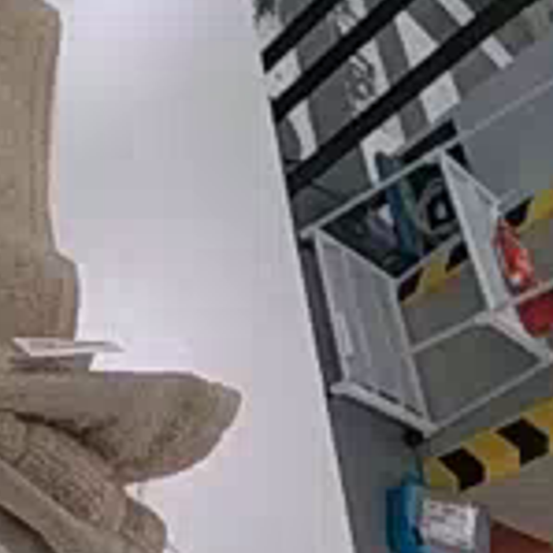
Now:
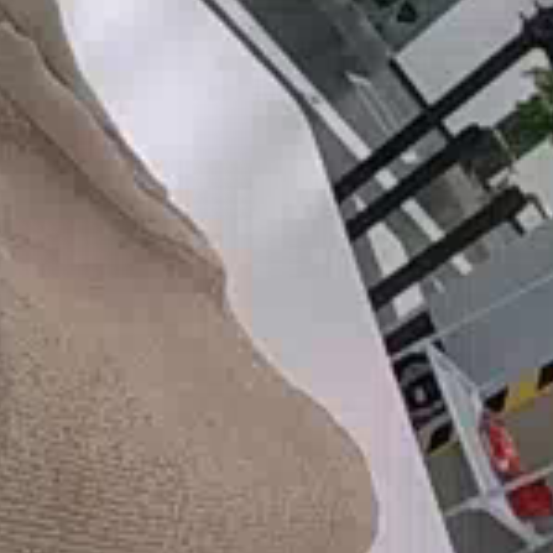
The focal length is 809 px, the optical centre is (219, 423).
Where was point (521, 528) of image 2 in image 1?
[532, 343]
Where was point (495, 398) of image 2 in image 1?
[517, 210]
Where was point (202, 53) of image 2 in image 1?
out of view
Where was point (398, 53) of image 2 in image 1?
out of view
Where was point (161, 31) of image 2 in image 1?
out of view
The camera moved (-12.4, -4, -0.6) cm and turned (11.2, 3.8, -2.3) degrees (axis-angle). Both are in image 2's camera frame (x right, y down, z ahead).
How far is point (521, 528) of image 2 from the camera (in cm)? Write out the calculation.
In image 1: (532, 343)
Lens distortion: small
Corrected for the turn = (532, 343) rotated by (-11.2, -3.8, 2.3) degrees = (472, 513)
Disparity in x = 472 - 521 = -49 px
Pixels from centre = 472 - 219 = 253 px
Depth = (focal length * move right - pixels from centre * move ahead) / disparity = (809 * (-12.4) - 253 * (-0.6)) / (-49) = (-10031.6 - (-151.8)) / (-49) = -9879.8 / (-49) = 201.6 cm
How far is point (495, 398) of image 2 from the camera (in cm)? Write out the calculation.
In image 1: (517, 210)
Lens distortion: small
Corrected for the turn = (517, 210) rotated by (-11.2, -3.8, 2.3) degrees = (454, 386)
Disparity in x = 454 - 495 = -41 px
Pixels from centre = 454 - 219 = 235 px
Depth = (focal length * move right - pixels from centre * move ahead) / disparity = (809 * (-12.4) - 235 * (-0.6)) / (-41) = (-10031.6 - (-141)) / (-41) = -9890.6 / (-41) = 241.2 cm
